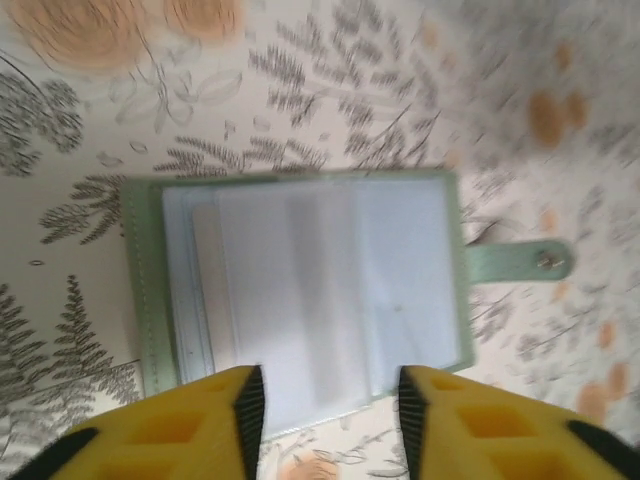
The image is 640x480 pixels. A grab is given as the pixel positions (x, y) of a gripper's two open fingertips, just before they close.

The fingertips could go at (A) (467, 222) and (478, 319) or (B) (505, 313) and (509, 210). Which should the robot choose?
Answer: B

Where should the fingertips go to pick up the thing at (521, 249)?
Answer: [[503, 217], [513, 307]]

